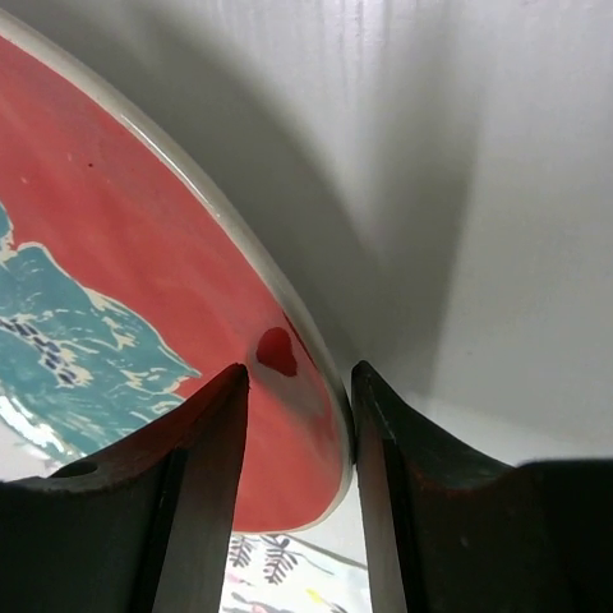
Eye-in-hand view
Left/right offset of the glossy plate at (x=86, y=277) with respect to the end effector?
Answer:
Left: 7cm
By how much should the gripper move forward to bring its tips level with the glossy plate?
Answer:
3cm
